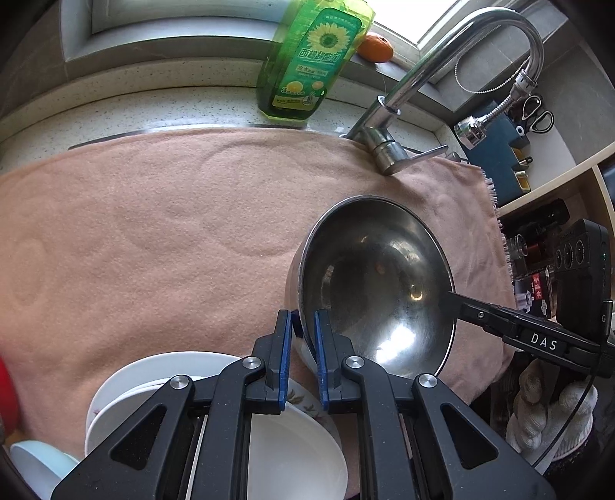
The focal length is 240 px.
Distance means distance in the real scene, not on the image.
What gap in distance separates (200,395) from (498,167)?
0.643 m

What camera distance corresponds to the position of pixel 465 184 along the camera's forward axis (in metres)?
0.386

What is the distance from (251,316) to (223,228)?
0.075 meters

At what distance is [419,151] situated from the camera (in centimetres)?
41.5

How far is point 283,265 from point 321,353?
0.385ft

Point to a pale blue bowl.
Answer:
(35,462)

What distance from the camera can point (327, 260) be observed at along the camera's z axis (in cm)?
16.8

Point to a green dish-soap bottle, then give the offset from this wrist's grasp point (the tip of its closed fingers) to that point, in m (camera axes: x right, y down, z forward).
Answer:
[308,62], offset (0.006, -0.257, 0.074)

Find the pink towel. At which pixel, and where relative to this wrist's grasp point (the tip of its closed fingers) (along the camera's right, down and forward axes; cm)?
(154, 239), offset (-11.8, -4.8, 3.0)

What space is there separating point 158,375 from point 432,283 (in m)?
0.221

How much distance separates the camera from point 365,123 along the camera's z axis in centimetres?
26.4

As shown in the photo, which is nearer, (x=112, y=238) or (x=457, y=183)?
(x=112, y=238)

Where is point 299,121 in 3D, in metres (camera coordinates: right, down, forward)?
(-0.006, -0.198, 0.310)

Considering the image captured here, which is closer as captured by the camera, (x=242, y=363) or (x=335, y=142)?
(x=242, y=363)

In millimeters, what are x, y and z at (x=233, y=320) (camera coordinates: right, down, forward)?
(-52, 49, 167)

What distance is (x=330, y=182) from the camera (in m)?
0.246

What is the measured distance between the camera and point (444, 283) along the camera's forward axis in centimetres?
17.7

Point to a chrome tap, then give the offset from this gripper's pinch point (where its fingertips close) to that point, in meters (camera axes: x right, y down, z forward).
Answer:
(388, 150), offset (0.103, -0.162, 0.125)

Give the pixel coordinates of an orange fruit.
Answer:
(376, 48)

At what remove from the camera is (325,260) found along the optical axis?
167 mm

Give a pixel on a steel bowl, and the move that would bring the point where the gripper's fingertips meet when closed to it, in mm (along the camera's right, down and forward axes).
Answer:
(376, 285), offset (60, -10, 55)

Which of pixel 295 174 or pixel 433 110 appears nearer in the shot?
pixel 295 174

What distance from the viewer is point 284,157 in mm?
236
